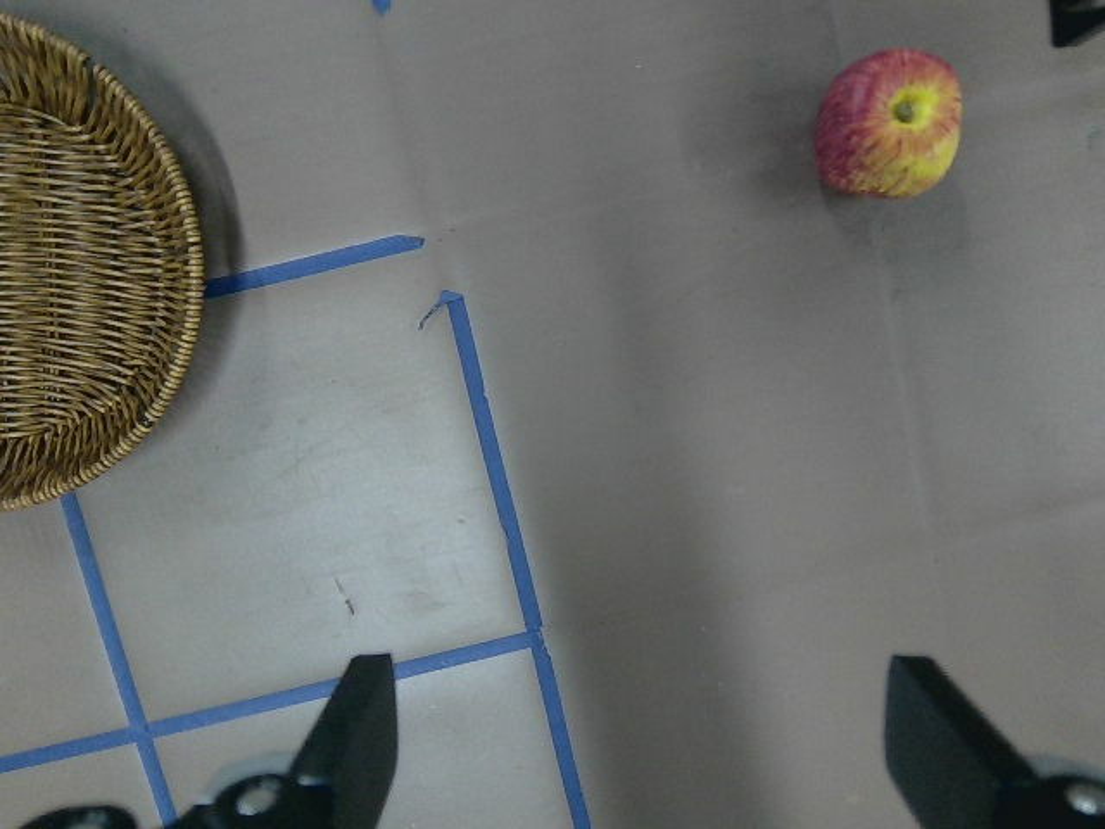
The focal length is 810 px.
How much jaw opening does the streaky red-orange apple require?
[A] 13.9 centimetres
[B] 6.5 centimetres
B
